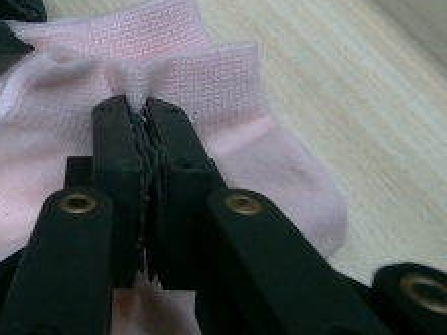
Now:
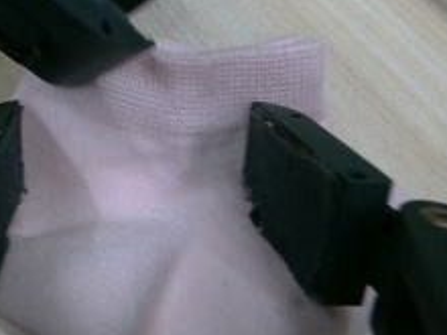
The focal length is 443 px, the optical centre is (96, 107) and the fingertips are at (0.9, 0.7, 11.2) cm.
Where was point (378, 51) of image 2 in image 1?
[284, 13]
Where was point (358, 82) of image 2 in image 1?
[264, 40]
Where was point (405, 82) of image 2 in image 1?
[308, 41]
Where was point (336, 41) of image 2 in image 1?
[245, 4]
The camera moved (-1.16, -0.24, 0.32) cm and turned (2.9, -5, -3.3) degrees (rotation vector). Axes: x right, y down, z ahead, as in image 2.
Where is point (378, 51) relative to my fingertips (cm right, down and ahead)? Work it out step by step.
In image 1: (284, 13)
Lens distortion: small
Corrected for the turn = (284, 13) rotated by (-2.9, 5, 3.3) degrees = (334, 45)
Parallax in x = 334 - 378 = -44 px
Pixels from centre = 334 - 96 = 238 px
Depth = (focal length · move right - pixels from centre · move ahead) / parallax = (443 · (-1.16) - 238 · 0.32) / (-44) = (-513.88 - 76.16) / (-44) = -590.04 / (-44) = 13.4 cm
Right of the camera = (x - centre x) · depth / focal length = (378 - 96) · 13.4 / 443 = 8.5 cm
Down from the camera = (y - centre y) · depth / focal length = (51 - 107) · 13.4 / 443 = -1.7 cm
From the fingertips = (right, down, depth) - fingertips = (8.5, -1.7, 13.4) - (0.9, 0.7, 11.2) = (7.6, -2.4, 2.2) cm
Between the fingers? no
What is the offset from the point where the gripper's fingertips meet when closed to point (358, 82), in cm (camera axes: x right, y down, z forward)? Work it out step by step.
In image 1: (264, 40)
Lens distortion: small
Corrected for the turn = (264, 40) rotated by (-2.9, 5, 3.3) degrees = (312, 72)
Parallax in x = 312 - 358 = -46 px
Pixels from centre = 312 - 96 = 216 px
Depth = (focal length · move right - pixels from centre · move ahead) / parallax = (443 · (-1.16) - 216 · 0.32) / (-46) = (-513.88 - 69.12) / (-46) = -583 / (-46) = 12.7 cm
Right of the camera = (x - centre x) · depth / focal length = (358 - 96) · 12.7 / 443 = 7.5 cm
Down from the camera = (y - centre y) · depth / focal length = (82 - 107) · 12.7 / 443 = -0.7 cm
From the fingertips = (right, down, depth) - fingertips = (7.5, -0.7, 12.7) - (0.9, 0.7, 11.2) = (6.6, -1.4, 1.5) cm
Between the fingers? no
